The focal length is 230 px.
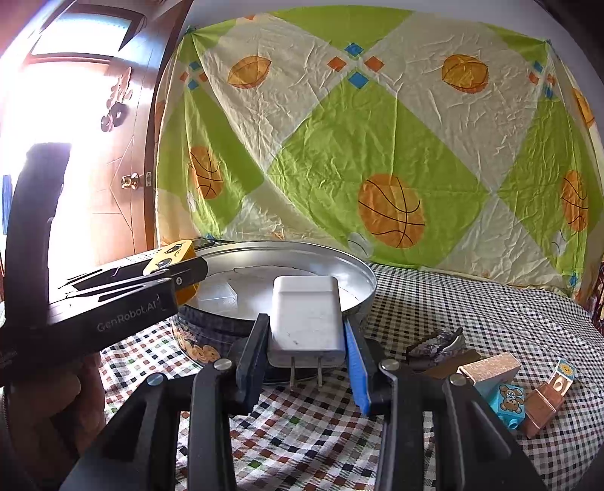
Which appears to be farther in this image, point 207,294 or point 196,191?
point 196,191

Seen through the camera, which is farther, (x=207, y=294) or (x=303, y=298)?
(x=207, y=294)

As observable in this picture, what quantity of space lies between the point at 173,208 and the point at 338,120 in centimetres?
59.8

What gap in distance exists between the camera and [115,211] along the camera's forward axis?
2.570 ft

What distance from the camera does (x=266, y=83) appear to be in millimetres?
476

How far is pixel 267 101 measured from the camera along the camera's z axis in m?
0.490

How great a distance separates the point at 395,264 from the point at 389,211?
0.131 meters

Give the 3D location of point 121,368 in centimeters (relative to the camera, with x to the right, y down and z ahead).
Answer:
(-18.5, 10.9, 16.0)

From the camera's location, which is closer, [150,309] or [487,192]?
[150,309]

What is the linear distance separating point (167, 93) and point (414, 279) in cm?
97.3

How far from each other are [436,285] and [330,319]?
1.317ft

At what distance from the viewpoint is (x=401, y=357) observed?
0.738 feet

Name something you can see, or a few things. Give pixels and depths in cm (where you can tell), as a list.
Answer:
- clear plastic box [217, 297]
- crumpled dark wrapper [438, 345]: 19.5 cm
- tan block [487, 368]: 13.6 cm
- white plug adapter [305, 313]: 11.4 cm

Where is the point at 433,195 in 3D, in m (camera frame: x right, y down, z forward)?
(0.277, -0.139, 0.432)

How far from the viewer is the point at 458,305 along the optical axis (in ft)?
1.109

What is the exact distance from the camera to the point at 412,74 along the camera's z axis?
36.1 cm

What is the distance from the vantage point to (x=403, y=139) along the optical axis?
41.9cm

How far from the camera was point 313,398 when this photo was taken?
6.80 inches
